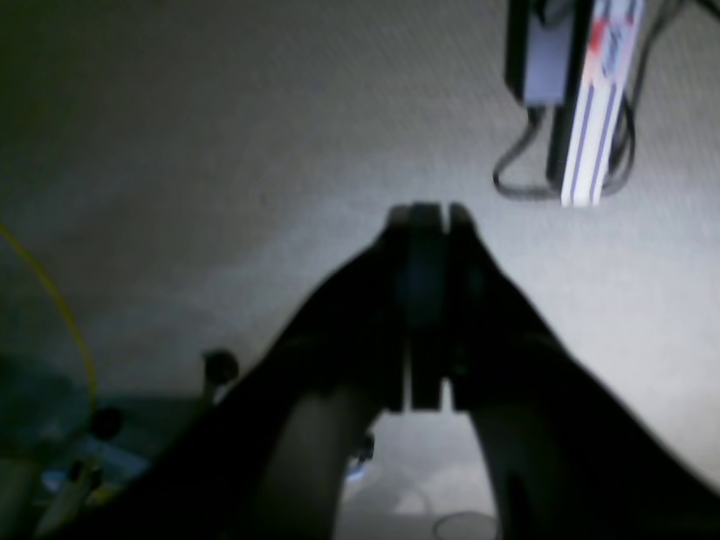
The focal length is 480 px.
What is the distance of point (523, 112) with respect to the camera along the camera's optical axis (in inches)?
28.25

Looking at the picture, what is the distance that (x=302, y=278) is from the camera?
0.97 metres

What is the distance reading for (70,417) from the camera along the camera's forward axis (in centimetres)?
133.0

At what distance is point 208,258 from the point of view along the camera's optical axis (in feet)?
3.21

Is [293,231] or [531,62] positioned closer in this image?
[531,62]

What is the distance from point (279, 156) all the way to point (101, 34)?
0.999 feet

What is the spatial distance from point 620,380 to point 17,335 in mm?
1361

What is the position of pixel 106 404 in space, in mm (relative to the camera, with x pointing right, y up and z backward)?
(-625, -339, -1280)

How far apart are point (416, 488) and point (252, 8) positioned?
1.14 metres

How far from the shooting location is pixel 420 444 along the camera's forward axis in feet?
3.71

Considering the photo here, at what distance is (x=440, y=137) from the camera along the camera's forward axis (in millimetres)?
765

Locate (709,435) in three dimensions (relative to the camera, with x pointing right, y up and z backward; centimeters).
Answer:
(84.7, -40.3, -102.4)

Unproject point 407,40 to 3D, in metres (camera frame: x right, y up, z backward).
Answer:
(0.072, 0.335, -0.699)

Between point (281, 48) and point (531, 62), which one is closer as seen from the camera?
point (531, 62)

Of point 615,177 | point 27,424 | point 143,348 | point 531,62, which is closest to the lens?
point 531,62

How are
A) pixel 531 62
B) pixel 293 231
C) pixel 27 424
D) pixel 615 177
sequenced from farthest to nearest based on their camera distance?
pixel 27 424 > pixel 293 231 > pixel 615 177 > pixel 531 62

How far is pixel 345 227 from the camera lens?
0.89m

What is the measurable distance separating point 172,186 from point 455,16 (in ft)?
1.84

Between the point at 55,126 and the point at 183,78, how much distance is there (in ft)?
0.84

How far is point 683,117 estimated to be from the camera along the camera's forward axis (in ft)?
2.15

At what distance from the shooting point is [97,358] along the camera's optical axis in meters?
1.19

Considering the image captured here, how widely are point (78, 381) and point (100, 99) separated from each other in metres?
0.73

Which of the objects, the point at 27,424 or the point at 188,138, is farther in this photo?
the point at 27,424
